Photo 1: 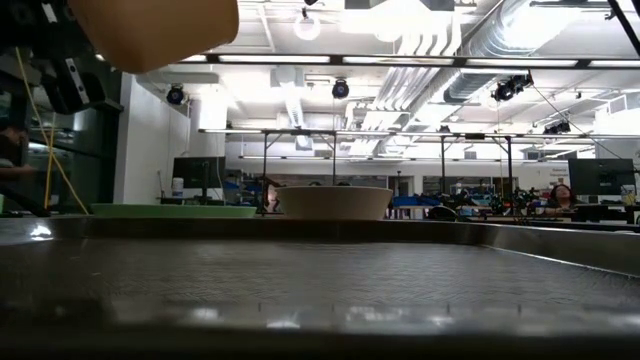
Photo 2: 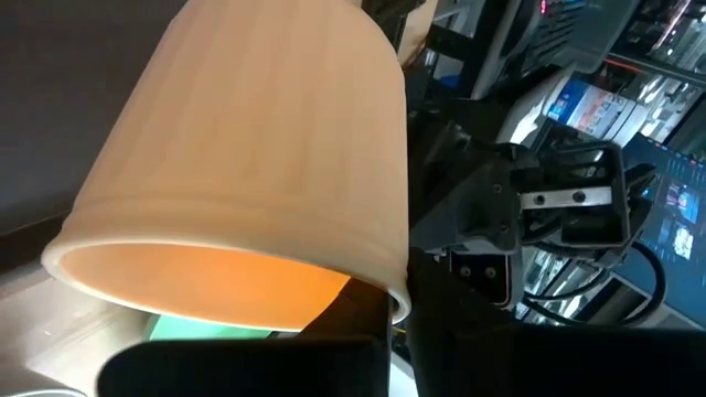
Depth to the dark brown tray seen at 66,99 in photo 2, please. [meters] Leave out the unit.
0.214
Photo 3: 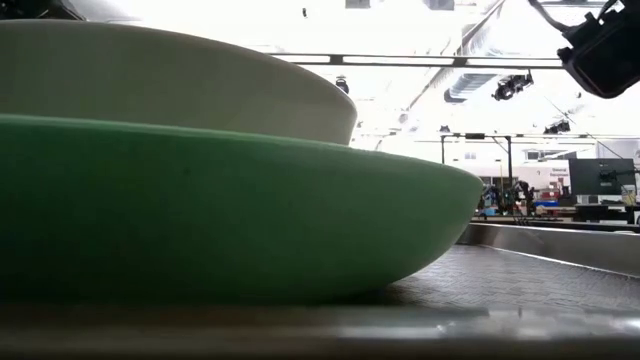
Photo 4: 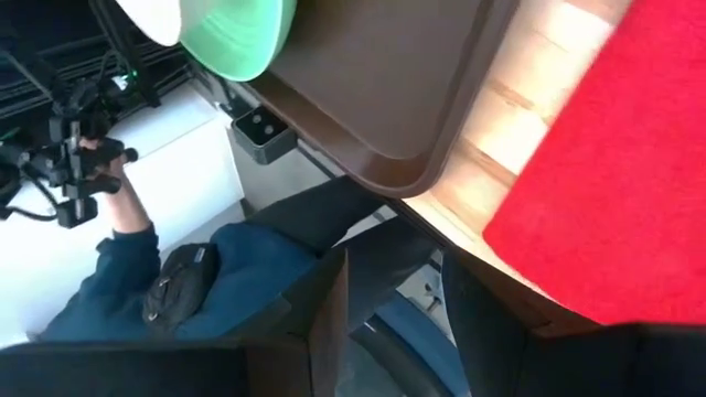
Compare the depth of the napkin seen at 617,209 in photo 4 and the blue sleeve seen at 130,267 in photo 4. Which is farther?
blue sleeve
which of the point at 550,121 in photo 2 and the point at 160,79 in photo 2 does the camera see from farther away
point at 550,121 in photo 2
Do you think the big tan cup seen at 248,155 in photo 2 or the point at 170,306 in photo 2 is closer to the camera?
big tan cup seen at 248,155 in photo 2
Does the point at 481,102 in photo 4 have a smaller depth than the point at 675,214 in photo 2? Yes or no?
yes
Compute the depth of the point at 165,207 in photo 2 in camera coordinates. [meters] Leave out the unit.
0.072
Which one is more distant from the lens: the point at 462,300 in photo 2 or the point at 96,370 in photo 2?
point at 96,370 in photo 2
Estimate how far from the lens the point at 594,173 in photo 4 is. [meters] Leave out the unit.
0.168
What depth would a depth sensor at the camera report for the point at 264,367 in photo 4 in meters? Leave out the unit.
0.038
